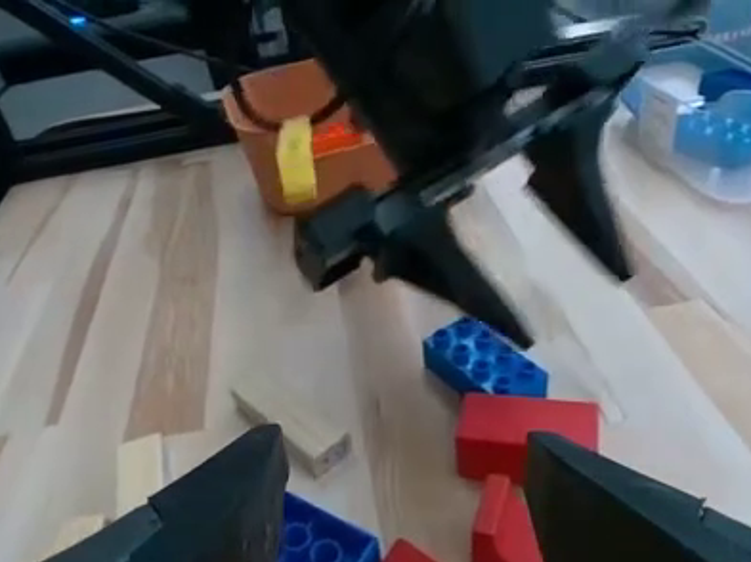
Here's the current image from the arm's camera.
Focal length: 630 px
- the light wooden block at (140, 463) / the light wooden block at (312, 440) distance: 8.9 cm
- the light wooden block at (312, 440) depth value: 31.0 cm
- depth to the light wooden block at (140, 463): 31.6 cm
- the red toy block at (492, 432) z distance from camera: 27.9 cm
